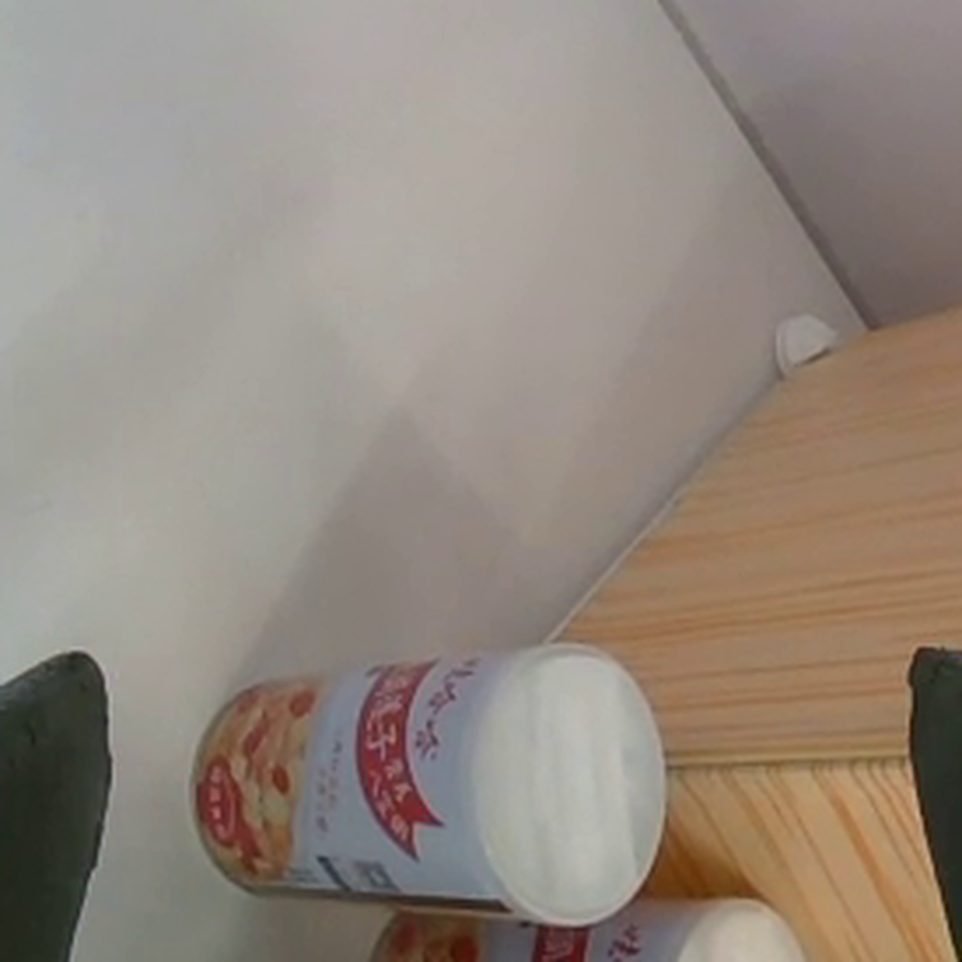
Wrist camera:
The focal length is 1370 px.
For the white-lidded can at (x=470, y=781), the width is 6 cm.
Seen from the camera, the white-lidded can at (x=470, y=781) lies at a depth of 31 cm.
